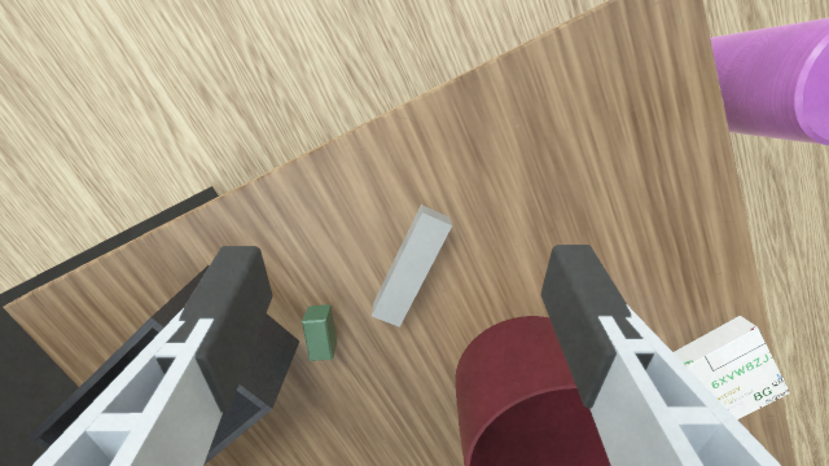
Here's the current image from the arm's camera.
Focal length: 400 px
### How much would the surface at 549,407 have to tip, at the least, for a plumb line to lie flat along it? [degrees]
90 degrees

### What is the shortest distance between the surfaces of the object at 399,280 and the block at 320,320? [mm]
36 millimetres

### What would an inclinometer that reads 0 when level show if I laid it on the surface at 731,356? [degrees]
0 degrees

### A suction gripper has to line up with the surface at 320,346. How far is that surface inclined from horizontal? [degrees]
0 degrees

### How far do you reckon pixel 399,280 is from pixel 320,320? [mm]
72 millimetres

